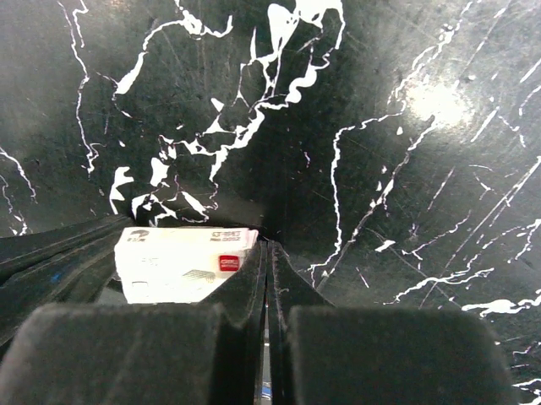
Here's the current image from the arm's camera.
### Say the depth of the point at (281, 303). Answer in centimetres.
Roughly 8.0 centimetres.

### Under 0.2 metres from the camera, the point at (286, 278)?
Yes.

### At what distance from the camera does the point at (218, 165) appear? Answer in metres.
Roughly 0.130 metres.

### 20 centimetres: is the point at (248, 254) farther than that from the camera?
No.

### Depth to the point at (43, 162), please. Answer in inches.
Roughly 5.8 inches.

